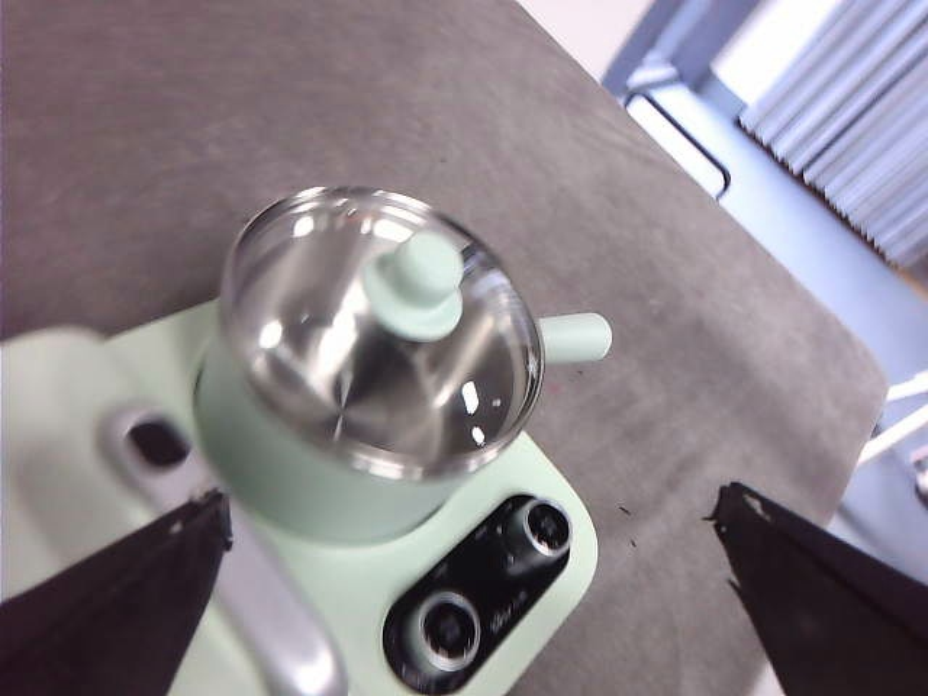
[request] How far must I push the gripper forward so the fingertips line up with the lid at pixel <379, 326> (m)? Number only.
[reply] 0.174
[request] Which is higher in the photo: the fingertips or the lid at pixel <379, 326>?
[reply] the lid at pixel <379, 326>
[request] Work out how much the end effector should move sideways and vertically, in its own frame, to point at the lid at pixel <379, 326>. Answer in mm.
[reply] 44 to the left; 23 down
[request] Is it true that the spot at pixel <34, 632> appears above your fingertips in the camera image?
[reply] no
